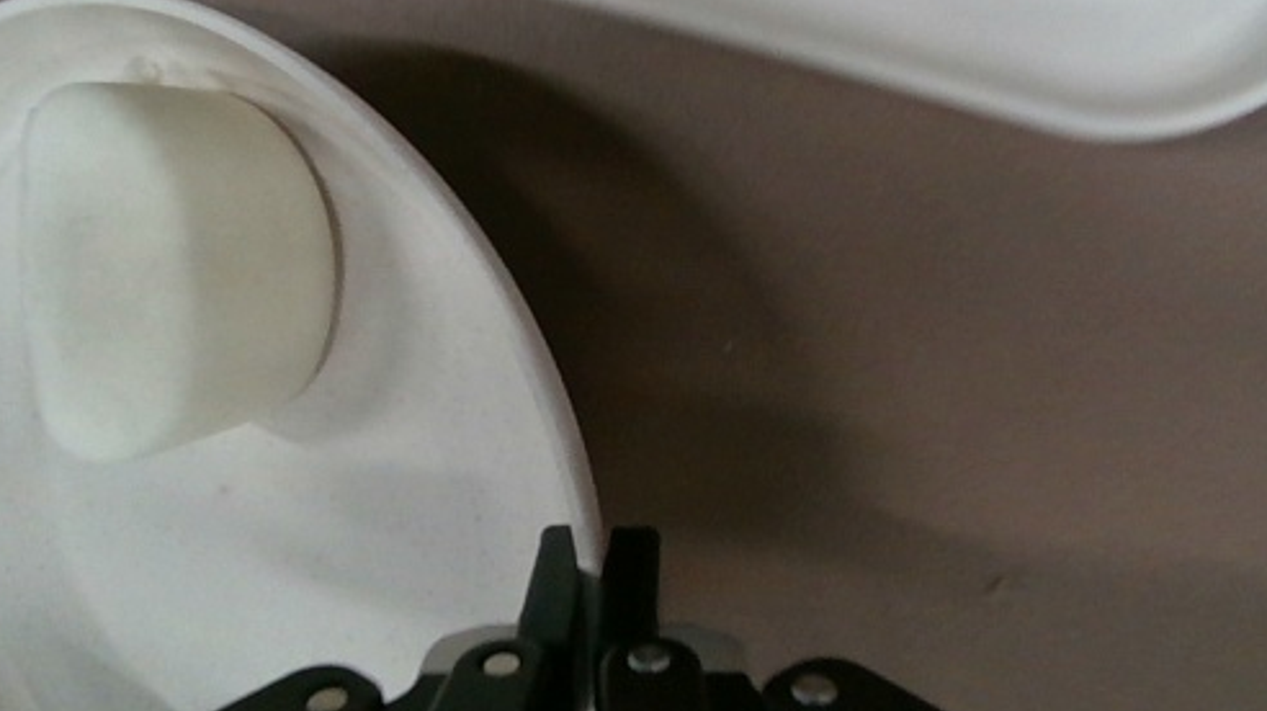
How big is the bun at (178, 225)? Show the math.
Physical span ≈ 5.8 cm
Edges: (171, 86), (190, 441)
Span in pixels = √((190 - 171)² + (441 - 86)²) = 356 px
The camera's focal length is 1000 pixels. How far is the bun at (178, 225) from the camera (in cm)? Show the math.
Depth = focal length × physical span / span in pixels = 1000 × 5.8 / 356 = 16.3 cm
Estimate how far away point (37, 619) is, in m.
0.223
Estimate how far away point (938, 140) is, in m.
0.166
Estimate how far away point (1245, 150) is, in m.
0.150
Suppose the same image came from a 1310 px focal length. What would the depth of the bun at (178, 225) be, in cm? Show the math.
Depth = focal length × physical span / span in pixels = 1310 × 5.8 / 356 = 21.3 cm
